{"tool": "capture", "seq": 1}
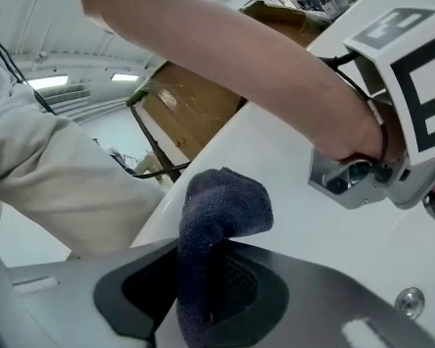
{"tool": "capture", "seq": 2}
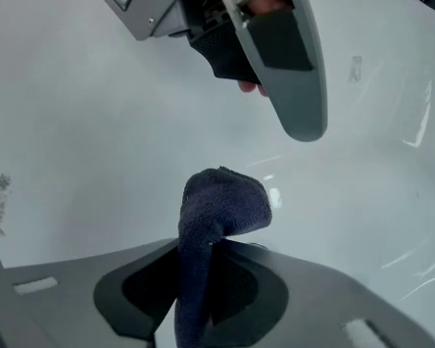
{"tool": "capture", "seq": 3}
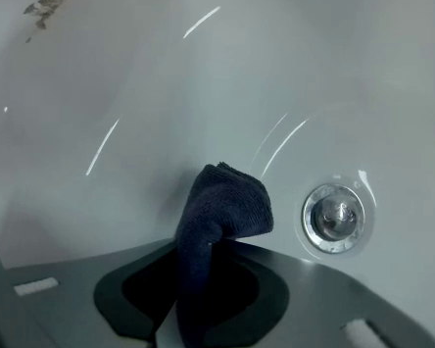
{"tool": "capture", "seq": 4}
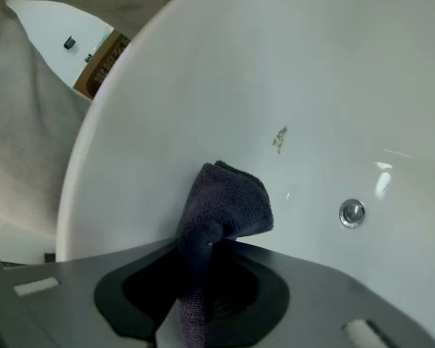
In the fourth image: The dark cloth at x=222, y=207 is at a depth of 94mm.
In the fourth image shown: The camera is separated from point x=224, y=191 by 97mm.
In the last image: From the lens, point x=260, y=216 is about 101mm away.
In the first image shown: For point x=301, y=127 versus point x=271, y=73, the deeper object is point x=301, y=127.
